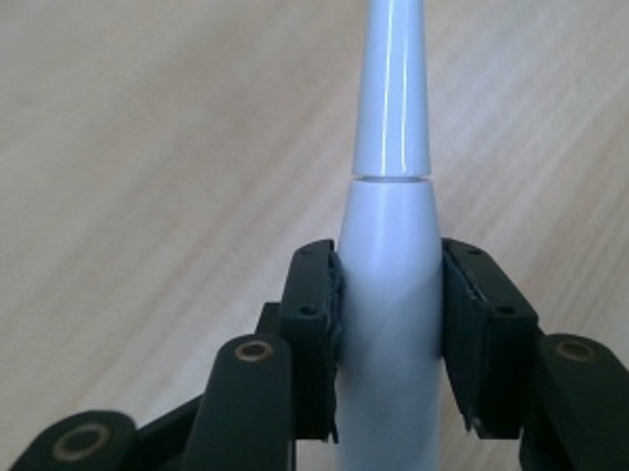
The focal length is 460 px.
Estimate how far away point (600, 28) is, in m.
0.161
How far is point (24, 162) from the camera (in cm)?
18.2
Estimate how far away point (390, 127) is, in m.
0.087
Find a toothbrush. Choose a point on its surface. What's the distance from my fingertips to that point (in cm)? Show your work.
Where the fingertips would meet: pixel (378, 282), depth ≈ 11.4 cm
Toothbrush: pixel (390, 240), depth ≈ 8.8 cm
Forward = object depth - fingertip depth = 8.8 - 11.4 = -2.6 cm
Right of the fingertips ≈ 0.0 cm
Down from the fingertips ≈ -1.0 cm
Distance = √(forward² + right² + down²) = √((-2.6)² + 0.0² + (-1.0)²) = 2.8 cm
